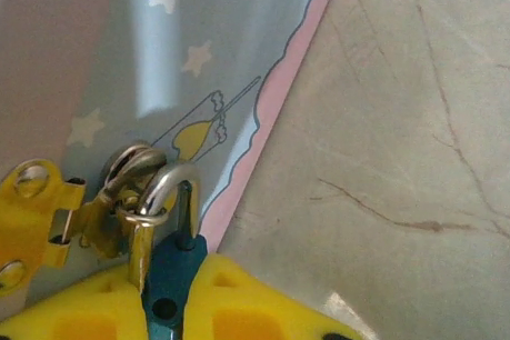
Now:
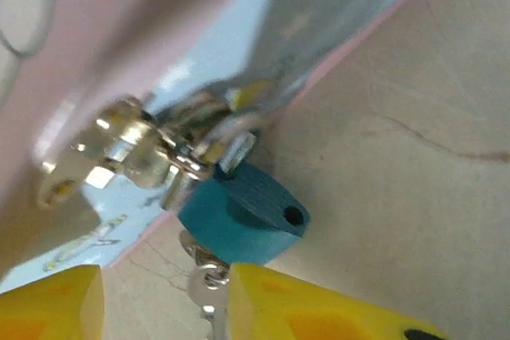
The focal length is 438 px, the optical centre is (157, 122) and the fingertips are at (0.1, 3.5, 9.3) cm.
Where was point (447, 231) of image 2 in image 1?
[391, 300]
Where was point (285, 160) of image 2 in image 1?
[248, 222]
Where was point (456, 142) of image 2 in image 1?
[391, 211]
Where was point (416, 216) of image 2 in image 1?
[362, 281]
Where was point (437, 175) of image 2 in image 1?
[378, 241]
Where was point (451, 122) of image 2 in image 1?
[385, 190]
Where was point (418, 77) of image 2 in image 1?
[352, 144]
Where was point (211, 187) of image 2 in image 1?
[171, 254]
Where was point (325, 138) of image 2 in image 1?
[279, 202]
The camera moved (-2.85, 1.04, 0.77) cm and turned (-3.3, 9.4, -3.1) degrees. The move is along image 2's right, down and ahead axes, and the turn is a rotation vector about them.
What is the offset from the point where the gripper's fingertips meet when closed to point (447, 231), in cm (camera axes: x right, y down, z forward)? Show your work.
In image 1: (391, 300)
Lens distortion: small
Corrected for the turn = (391, 300) rotated by (3.3, -9.4, 3.1) degrees = (293, 270)
Disparity in x = 293 - 447 = -154 px
Pixels from centre = 293 - 157 = 136 px
Depth = (focal length · move right - pixels from centre · move ahead) / disparity = (438 · (-2.85) - 136 · 0.77) / (-154) = (-1248.3 - 104.72) / (-154) = -1353.02 / (-154) = 8.8 cm
Right of the camera = (x - centre x) · depth / focal length = (447 - 157) · 8.8 / 438 = 5.8 cm
Down from the camera = (y - centre y) · depth / focal length = (231 - 122) · 8.8 / 438 = 2.2 cm
From the fingertips = (right, down, depth) - fingertips = (5.8, 2.2, 8.8) - (0.1, 3.5, 9.3) = (5.7, -1.3, -0.5) cm
Between the fingers? no
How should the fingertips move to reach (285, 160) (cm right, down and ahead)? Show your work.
In image 1: (248, 222)
Lens distortion: small
Corrected for the turn = (248, 222) rotated by (3.3, -9.4, 3.1) degrees = (170, 197)
Disparity in x = 170 - 285 = -115 px
Pixels from centre = 170 - 157 = 13 px
Depth = (focal length · move right - pixels from centre · move ahead) / disparity = (438 · (-2.85) - 13 · 0.77) / (-115) = (-1248.3 - 10.01) / (-115) = -1258.31 / (-115) = 10.9 cm
Right of the camera = (x - centre x) · depth / focal length = (285 - 157) · 10.9 / 438 = 3.2 cm
Down from the camera = (y - centre y) · depth / focal length = (160 - 122) · 10.9 / 438 = 0.9 cm
From the fingertips = (right, down, depth) - fingertips = (3.2, 0.9, 10.9) - (0.1, 3.5, 9.3) = (3.1, -2.6, 1.6) cm
Between the fingers? no
